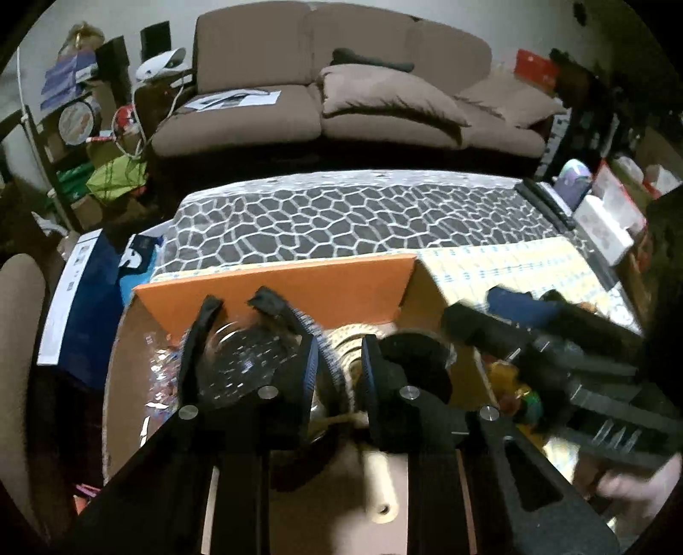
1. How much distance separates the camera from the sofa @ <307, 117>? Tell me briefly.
It's roughly 749 mm from the lens.
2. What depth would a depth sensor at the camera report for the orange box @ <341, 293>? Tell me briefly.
210 mm or so.
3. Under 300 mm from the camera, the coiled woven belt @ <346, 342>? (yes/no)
yes
